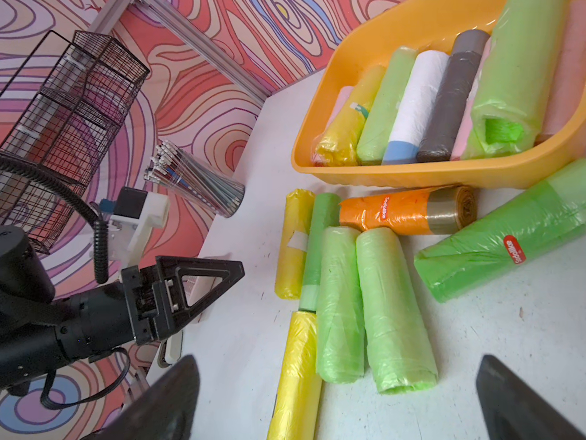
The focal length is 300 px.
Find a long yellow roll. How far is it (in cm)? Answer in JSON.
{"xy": [299, 386], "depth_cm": 31.1}
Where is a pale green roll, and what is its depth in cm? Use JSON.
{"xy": [509, 107], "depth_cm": 21.4}
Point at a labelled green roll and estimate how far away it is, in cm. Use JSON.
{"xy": [574, 201], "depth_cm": 20.9}
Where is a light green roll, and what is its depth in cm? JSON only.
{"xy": [340, 301], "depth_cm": 30.6}
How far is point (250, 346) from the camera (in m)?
0.448
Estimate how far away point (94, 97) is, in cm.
60.1
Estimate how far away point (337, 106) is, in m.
0.474
